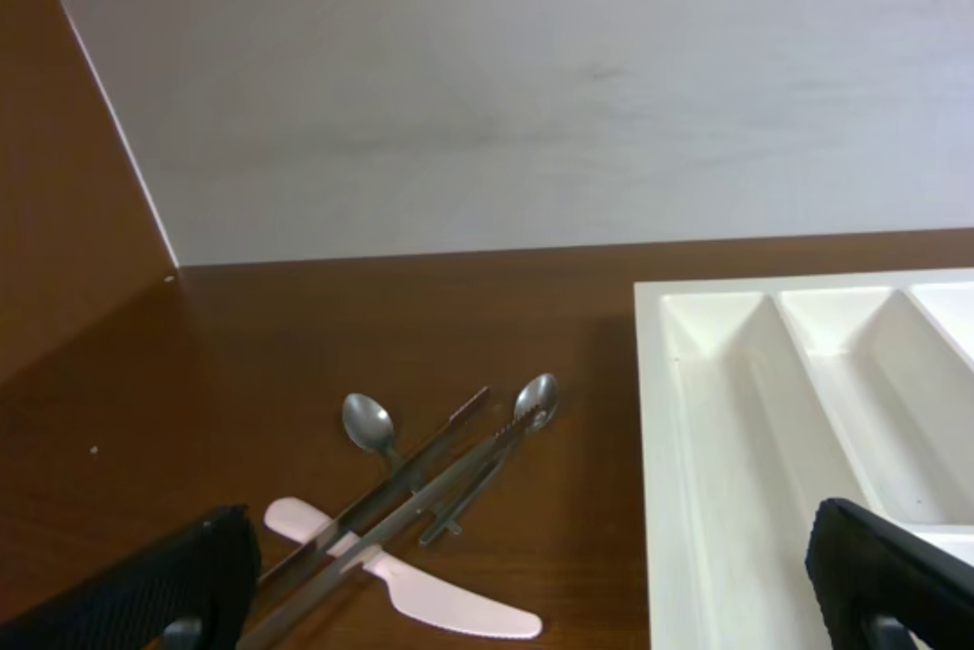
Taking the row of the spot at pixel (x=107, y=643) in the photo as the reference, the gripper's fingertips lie above it.
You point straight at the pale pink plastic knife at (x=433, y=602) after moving 4.8 cm left and 16.3 cm down.
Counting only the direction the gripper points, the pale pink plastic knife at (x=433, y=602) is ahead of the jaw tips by 11.7 cm.
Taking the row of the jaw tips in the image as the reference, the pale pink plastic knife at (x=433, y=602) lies below it.
